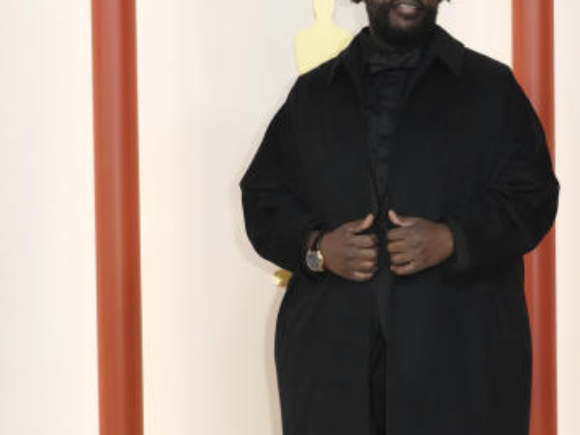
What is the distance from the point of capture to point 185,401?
137 inches

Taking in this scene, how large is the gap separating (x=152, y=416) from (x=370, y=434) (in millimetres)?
1043

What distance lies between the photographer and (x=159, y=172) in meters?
3.47

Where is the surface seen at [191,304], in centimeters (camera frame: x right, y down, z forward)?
(-24, 22, 347)

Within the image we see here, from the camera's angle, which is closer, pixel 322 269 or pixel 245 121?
pixel 322 269

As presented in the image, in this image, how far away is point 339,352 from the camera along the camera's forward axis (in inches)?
102

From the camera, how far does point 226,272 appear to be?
3470mm

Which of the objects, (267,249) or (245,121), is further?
(245,121)

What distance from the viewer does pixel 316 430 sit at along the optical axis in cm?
262

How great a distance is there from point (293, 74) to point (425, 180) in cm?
94

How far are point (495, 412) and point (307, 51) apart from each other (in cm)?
122

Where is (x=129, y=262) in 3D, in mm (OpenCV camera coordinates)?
(-378, 109, 3334)

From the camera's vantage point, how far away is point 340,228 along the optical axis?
257 cm

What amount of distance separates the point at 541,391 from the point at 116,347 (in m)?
1.03

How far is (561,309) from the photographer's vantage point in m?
3.49

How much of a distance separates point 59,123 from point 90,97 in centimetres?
10

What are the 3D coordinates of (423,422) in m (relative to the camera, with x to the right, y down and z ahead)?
(0.25, 0.38, 2.52)

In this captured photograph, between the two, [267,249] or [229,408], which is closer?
[267,249]

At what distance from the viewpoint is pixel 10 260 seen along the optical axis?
347 centimetres

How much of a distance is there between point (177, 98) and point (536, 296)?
1021 millimetres

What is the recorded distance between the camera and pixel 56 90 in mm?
3469
